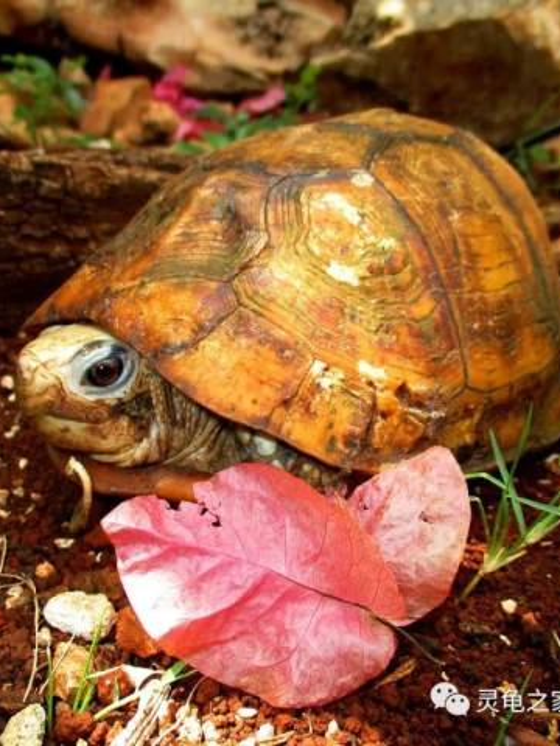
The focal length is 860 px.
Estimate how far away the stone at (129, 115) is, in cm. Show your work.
Edges: (80, 120), (180, 120)
True span ≈ 4.7 cm
Span in pixels = 180 − 80 = 100 px
Distance from the camera = focal length × true span / span in pixels = 860 × 4.7 / 100 = 40.4 cm
